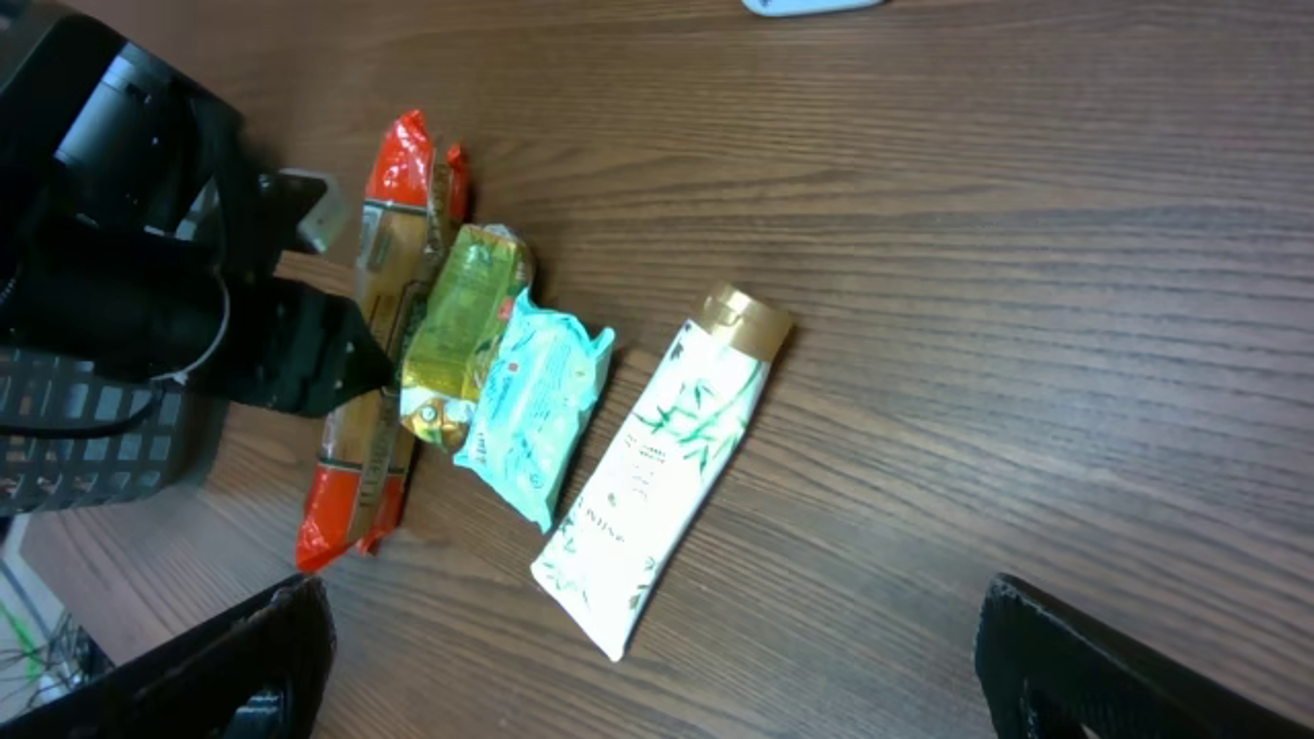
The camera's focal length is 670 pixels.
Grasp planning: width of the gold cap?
1.0 in
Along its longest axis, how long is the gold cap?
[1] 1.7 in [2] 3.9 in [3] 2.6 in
1
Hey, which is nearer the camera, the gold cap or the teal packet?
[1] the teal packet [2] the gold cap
2
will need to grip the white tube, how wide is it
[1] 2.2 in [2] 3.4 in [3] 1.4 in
1
